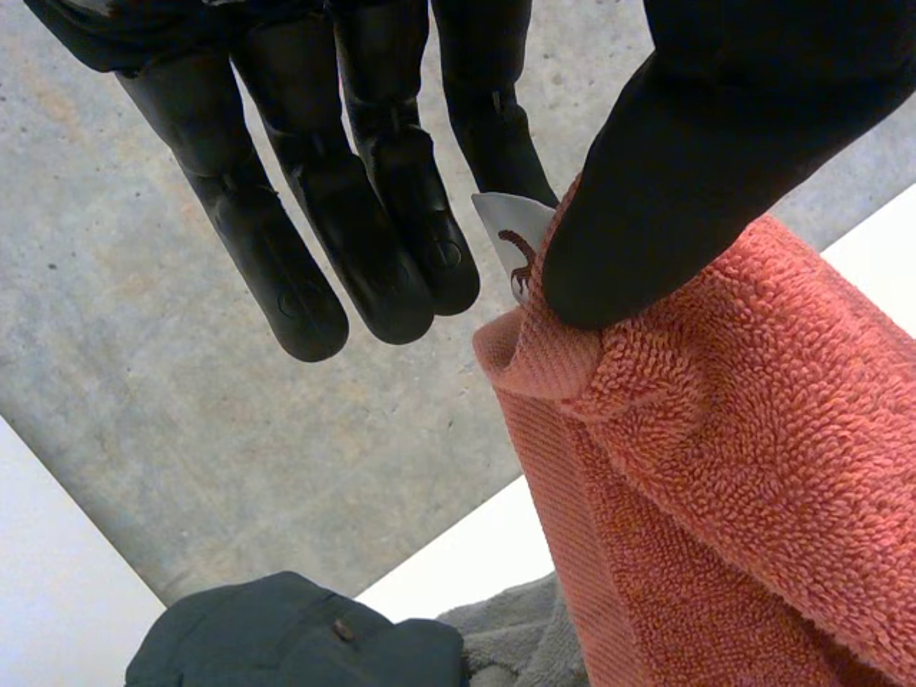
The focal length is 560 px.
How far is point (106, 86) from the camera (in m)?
0.546
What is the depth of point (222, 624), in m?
0.335
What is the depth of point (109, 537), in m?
0.584
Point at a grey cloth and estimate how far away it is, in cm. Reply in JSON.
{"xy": [520, 633], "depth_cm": 34.0}
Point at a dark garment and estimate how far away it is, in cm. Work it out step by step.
Location: (275, 630)
Endpoints: (150, 629), (455, 629)
Span in pixels = 455 - 150 = 305 px
True span: about 18.9 cm
Distance from the camera = focal length * true span / span in pixels = 560 * 18.9 / 305 = 34.7 cm
